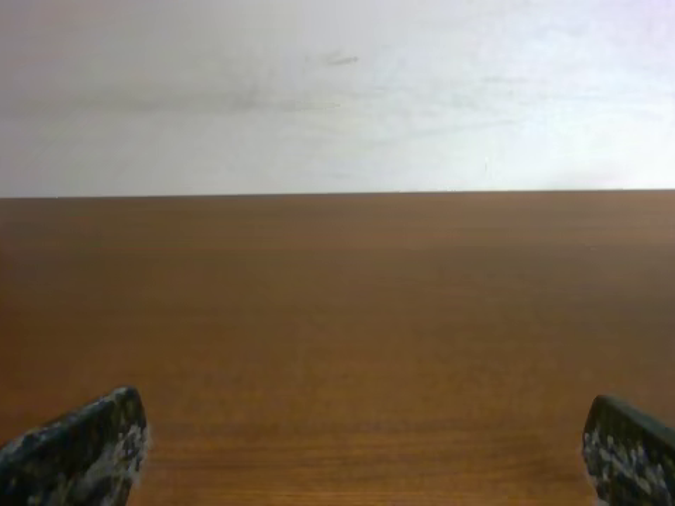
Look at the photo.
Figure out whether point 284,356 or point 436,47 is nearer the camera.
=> point 284,356
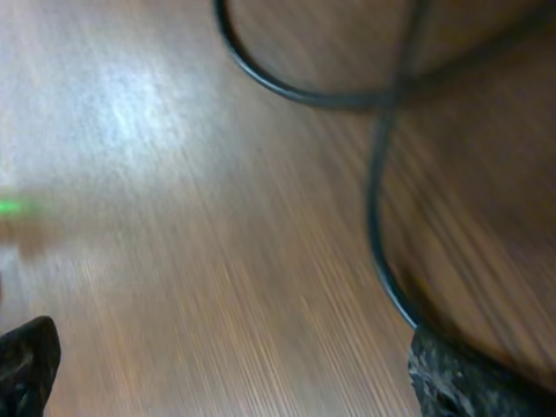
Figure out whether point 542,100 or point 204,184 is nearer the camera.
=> point 542,100
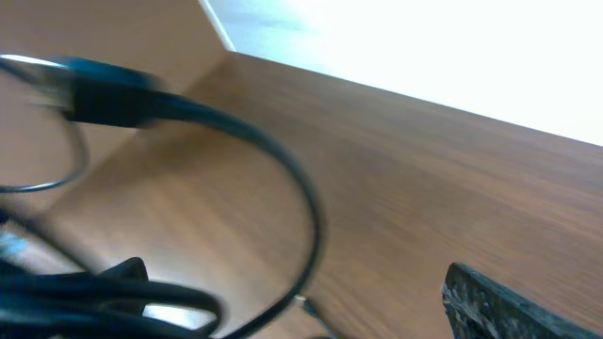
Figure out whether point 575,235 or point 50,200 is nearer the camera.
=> point 575,235
